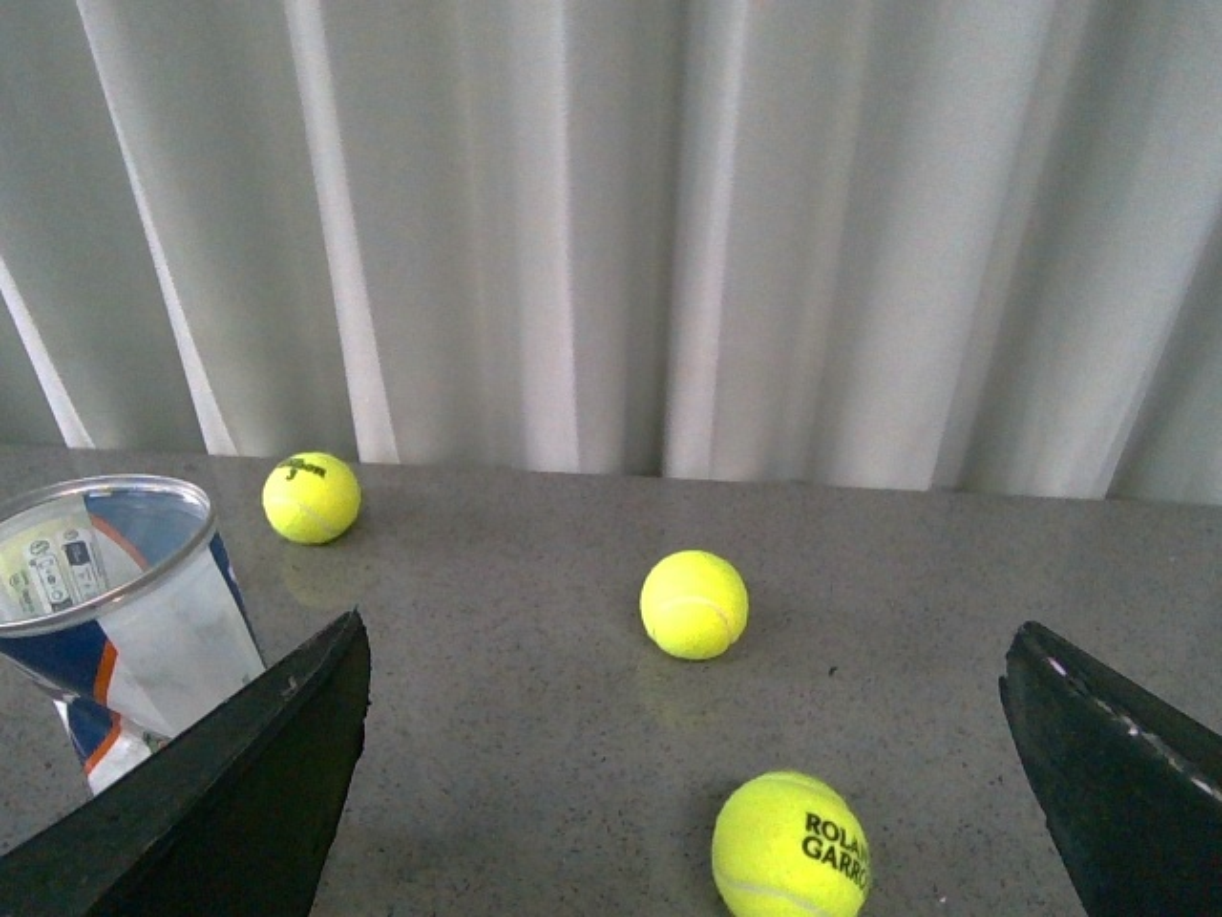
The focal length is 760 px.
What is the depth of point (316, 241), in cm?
61.0
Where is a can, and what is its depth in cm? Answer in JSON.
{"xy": [121, 600], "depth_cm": 22.6}
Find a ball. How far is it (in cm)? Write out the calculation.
Location: (791, 851)
Edges: (713, 844), (867, 844)
Size in pixels = 867 − 713 = 154 px
Actual size ≈ 6.5 cm
Depth = focal length × actual size / size in pixels = 760 × 6.5 / 154 = 32.1 cm
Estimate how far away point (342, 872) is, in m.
0.355
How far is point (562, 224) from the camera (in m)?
0.563
